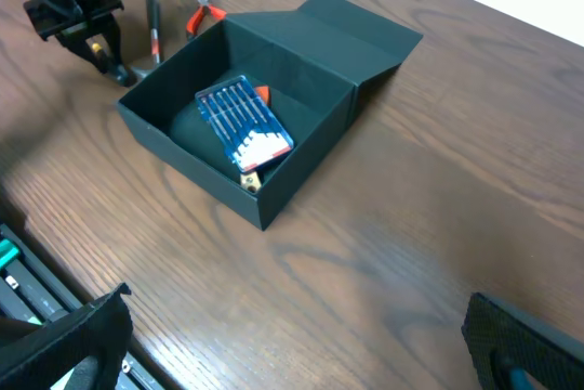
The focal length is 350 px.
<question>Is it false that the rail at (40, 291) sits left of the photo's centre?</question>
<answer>no</answer>
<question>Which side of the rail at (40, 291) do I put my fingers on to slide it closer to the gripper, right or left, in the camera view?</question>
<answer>left</answer>
